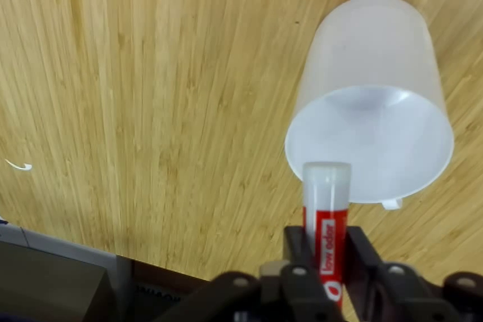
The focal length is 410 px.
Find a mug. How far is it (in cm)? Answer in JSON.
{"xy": [369, 56], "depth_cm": 18.1}
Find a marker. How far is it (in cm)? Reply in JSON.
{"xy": [327, 225], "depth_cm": 15.6}
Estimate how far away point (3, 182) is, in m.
0.427
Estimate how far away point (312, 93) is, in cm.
18.4
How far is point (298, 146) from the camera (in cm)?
20.4
